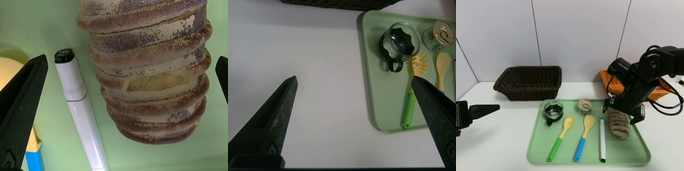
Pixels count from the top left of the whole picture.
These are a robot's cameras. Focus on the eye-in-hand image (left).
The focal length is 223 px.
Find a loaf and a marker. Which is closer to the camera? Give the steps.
Loaf: at (144, 51), depth ≈ 10.2 cm
Marker: at (83, 112), depth ≈ 18.3 cm
Comparison: 10.2 < 18.3
Closer: loaf
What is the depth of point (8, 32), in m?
0.166
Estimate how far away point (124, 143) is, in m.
0.209
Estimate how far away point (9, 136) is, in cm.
8.0
